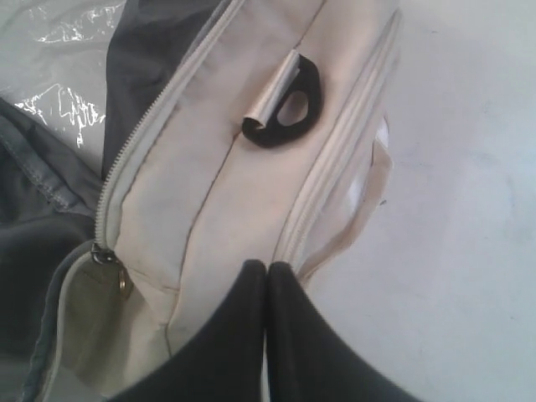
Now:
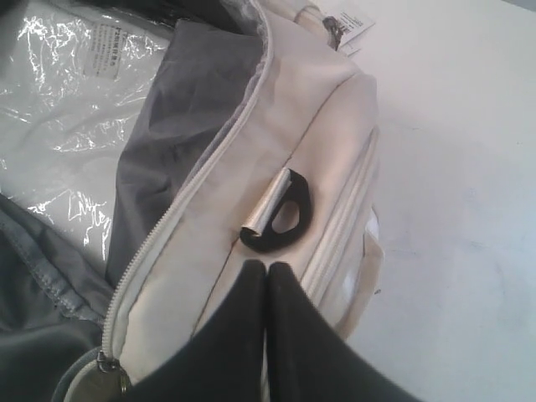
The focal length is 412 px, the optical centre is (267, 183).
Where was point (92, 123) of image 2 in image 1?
[78, 12]
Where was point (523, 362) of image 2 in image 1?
[526, 272]
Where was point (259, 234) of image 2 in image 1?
[263, 125]
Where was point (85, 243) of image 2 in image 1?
[79, 142]
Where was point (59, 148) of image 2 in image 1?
[44, 40]
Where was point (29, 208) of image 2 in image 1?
[17, 105]
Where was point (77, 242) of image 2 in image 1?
[70, 141]
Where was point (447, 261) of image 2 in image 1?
[458, 173]
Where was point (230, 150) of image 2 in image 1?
[231, 29]
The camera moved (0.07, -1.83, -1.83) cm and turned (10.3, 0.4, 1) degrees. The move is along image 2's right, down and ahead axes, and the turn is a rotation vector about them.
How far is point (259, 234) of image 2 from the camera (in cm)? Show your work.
Same point in image 1: (263, 125)
Lens distortion: small
Without the rotation = (263, 125) rotated by (-10.3, -0.4, -1) degrees = (260, 200)
Disparity in y = 200 - 234 = -34 px
Pixels from centre = 200 - 183 = 17 px
Depth = (focal length * move down - pixels from centre * move ahead) / disparity = (412 * (-1.83) - 17 * (-1.83)) / (-34) = (-753.96 - (-31.11)) / (-34) = -722.85 / (-34) = 21.3 cm
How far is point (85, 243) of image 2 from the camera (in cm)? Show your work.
Same point in image 1: (79, 142)
Lens distortion: small
Without the rotation = (79, 142) rotated by (-10.3, -0.4, -1) degrees = (76, 220)
Disparity in y = 220 - 243 = -23 px
Pixels from centre = 220 - 183 = 37 px
Depth = (focal length * move down - pixels from centre * move ahead) / disparity = (412 * (-1.83) - 37 * (-1.83)) / (-23) = (-753.96 - (-67.71)) / (-23) = -686.25 / (-23) = 29.8 cm
